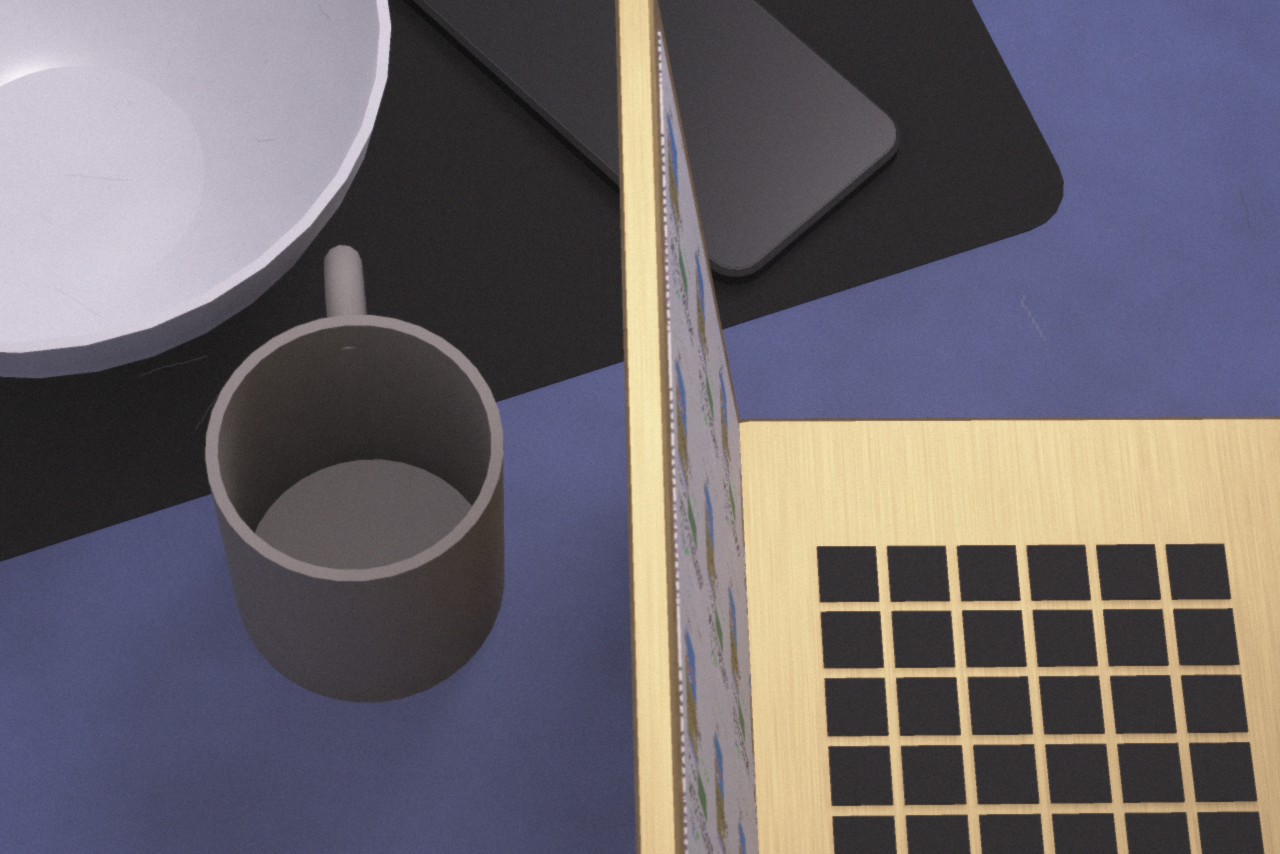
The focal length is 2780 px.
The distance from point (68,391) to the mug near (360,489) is 9 cm.
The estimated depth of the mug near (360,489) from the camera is 76 cm.
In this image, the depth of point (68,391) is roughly 78 cm.
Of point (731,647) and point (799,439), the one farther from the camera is point (799,439).
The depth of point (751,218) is 80 cm.
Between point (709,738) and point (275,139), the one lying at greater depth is point (275,139).
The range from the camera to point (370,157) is 81 cm.
